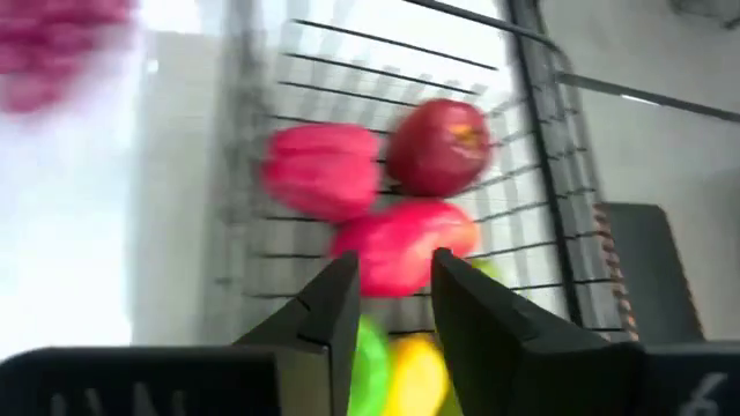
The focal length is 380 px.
Looking down the gripper's axis, the fingertips are behind the lemon at column 415, row 378 by eighty-six millimetres.
For the fingers to line up with the apple at column 439, row 143, the hand should shift thirty-eight millimetres to the right.
Centering the claw on the lemon at column 415, row 378 means moving it nineteen millimetres to the right and one hundred twenty-six millimetres down.
The peppers at column 320, row 169 appear at a camera distance of two hundred thirty-nine millimetres.
For the fingers to line up with the peppers at column 320, row 169, the hand should shift forty-one millimetres to the left.
The forward offset of the apple at column 439, row 143 from the gripper's fingertips along the tool axis is one hundred fifty-eight millimetres.
The vertical component of the apple at column 439, row 143's offset from the gripper axis, in the wrist image, is seven millimetres up.
